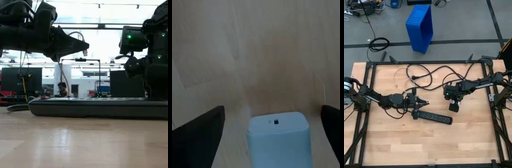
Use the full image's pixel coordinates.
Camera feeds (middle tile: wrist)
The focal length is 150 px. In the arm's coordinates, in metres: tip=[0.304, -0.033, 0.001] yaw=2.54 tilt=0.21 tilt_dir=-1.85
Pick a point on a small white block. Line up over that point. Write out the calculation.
Small white block: at (279, 139)
Spot straight below the gripper: (273, 110)
Offset right in the picture: about 0.004 m
Offset up in the picture: about -0.007 m
Picture right, in the arm's axes = (cos(yaw), sin(yaw)) = (cos(2.54), sin(2.54)) = (-0.824, 0.566)
Picture up, in the arm's axes = (-sin(yaw), cos(yaw)) = (-0.566, -0.824)
Move = offset right * picture right + offset up * picture up = 0.004 * (-0.824, 0.566) + (-0.007) * (-0.566, -0.824) = (0.001, 0.008) m
Goal = tip + move = (0.304, -0.033) + (0.001, 0.008) = (0.305, -0.025) m
Length of the move = sqrt(0.001^2 + 0.008^2) = 0.008 m
Already lined up (within 0.02 m)? 0.008 < 0.02, so yes
